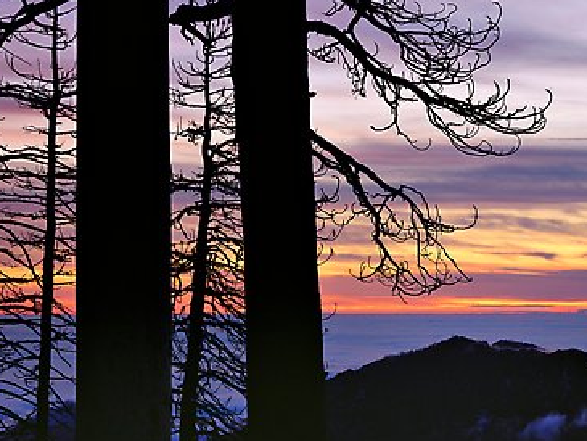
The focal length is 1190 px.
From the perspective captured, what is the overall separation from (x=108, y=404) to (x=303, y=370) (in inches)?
102

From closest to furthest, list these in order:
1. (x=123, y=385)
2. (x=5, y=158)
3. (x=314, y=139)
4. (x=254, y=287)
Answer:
(x=123, y=385), (x=254, y=287), (x=314, y=139), (x=5, y=158)

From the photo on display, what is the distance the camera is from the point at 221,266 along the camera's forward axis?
20.9 meters

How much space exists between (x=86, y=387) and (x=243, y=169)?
10.0 ft

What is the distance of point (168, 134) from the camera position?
302 inches

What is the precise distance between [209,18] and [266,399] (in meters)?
3.82

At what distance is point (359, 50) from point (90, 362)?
5.70 meters

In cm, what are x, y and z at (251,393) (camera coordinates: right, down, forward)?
(-33, 141, 991)

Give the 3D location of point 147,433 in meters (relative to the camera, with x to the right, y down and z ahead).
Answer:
(-0.89, 1.31, 7.54)

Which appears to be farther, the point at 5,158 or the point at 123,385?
the point at 5,158

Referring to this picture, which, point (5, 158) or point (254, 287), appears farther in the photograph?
point (5, 158)

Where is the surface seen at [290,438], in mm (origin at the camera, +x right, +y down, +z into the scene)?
(-20, 1759, 9743)

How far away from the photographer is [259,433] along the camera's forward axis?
982 centimetres

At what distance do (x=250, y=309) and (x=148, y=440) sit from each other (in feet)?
8.16

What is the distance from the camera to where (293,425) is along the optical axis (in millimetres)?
9746

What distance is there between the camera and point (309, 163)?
10.0 metres

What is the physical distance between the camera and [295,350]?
976 centimetres

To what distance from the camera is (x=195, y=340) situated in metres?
20.9

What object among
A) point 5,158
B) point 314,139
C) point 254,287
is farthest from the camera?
point 5,158

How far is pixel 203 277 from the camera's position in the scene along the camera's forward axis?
21.1m

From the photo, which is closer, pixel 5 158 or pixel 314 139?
pixel 314 139

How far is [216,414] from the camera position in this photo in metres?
20.8

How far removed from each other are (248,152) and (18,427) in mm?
12811
